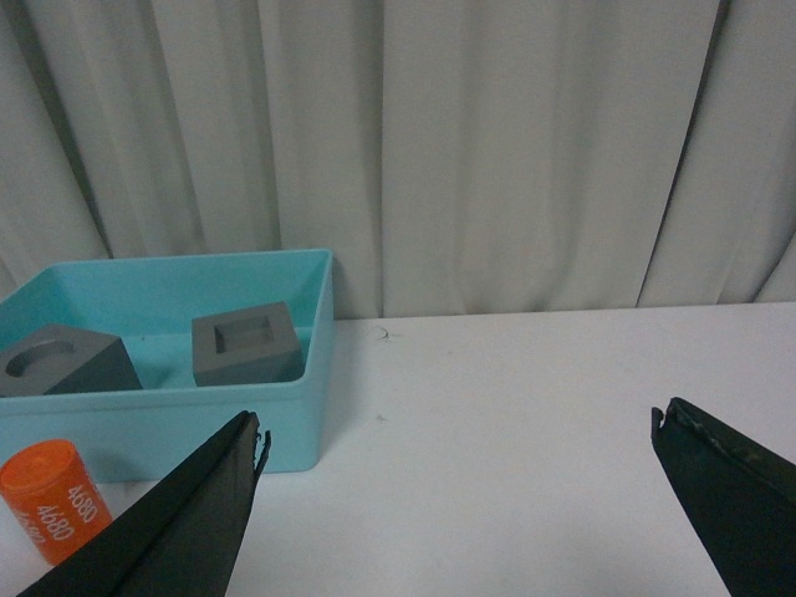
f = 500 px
[request] Which way, left or right in the camera's view, would the square-recess cube @ x=246, y=345 move if kicked on the side turned away from the orange cylinder @ x=47, y=490?
1) left 2) right
[reply] 1)
[request] Which way should the camera turn, left or right, for the square-recess cube @ x=246, y=345 to still be visible after whatever is at the centre of the current view has left the frame?
1) right 2) left
[reply] 2)
